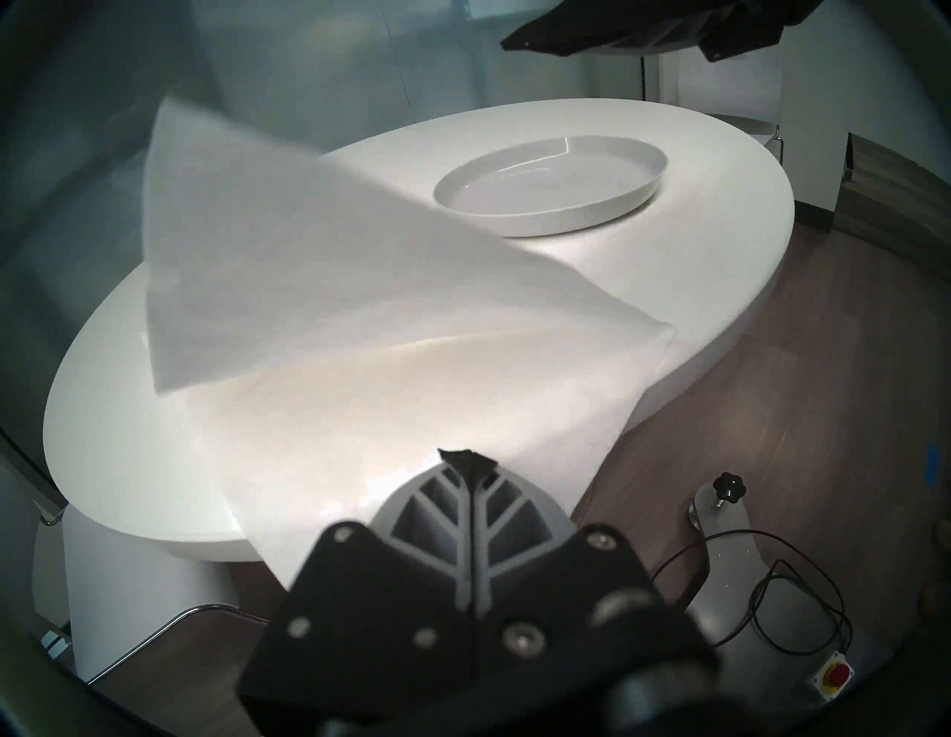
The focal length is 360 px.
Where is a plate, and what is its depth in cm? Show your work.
Location: (550, 184)
Edge pixels: (441, 205), (666, 167)
Size in pixels = √((666 − 441)² + (205 − 167)²) = 228 px
Real size ≈ 17.9 cm
Distance from the camera = focal length × real size ÷ size in pixels = 360 × 17.9 ÷ 228 = 28.3 cm
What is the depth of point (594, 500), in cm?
82.7
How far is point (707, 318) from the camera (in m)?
0.153
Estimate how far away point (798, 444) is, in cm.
78.0
